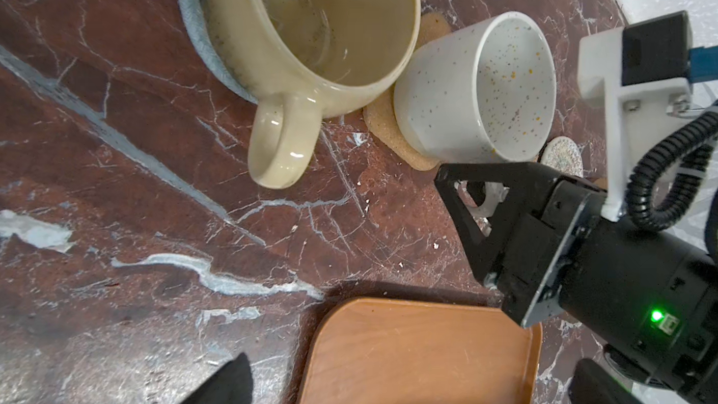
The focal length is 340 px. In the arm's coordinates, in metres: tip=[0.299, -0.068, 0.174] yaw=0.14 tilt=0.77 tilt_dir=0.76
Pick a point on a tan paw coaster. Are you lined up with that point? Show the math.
Tan paw coaster: pixel (383, 126)
Where the gripper would land if lowered vertically: (248, 258)
Gap right in the picture ≈ 0.099 m
Gap up in the picture ≈ 0.085 m
Picture right, in the arm's axes = (cos(yaw), sin(yaw)) = (cos(0.14), sin(0.14)) = (0.990, 0.140)
Picture up, in the arm's axes = (-sin(yaw), cos(yaw)) = (-0.140, 0.990)
Move = gap right × picture right + gap up × picture up = 0.099 × (0.990, 0.140) + 0.085 × (-0.140, 0.990) = (0.086, 0.098) m
Target = tip + move = (0.299, -0.068) + (0.086, 0.098) = (0.385, 0.030) m
Length of the move = √(0.086² + 0.098²) = 0.130 m
Lined up (within 0.02 m)? 0.130 ≥ 0.02, so no
